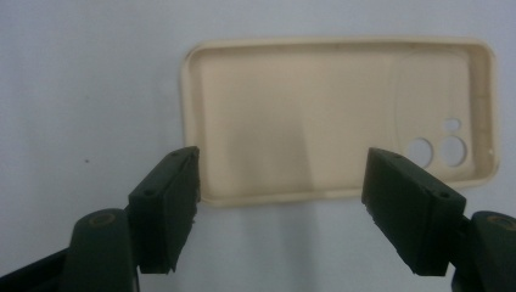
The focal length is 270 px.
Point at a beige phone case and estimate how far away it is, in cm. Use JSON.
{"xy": [341, 114], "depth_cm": 14.8}
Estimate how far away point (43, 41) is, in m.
0.129
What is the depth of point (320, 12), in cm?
14.4
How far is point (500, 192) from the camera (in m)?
0.160
